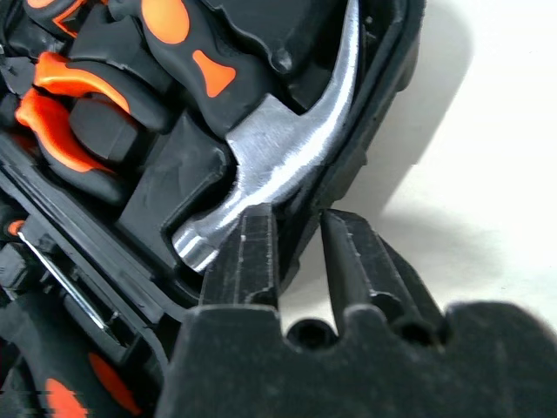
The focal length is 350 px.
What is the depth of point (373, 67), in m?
0.108
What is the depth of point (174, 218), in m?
0.126
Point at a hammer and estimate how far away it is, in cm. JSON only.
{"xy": [287, 148], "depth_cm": 11.5}
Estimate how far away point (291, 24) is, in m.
0.121
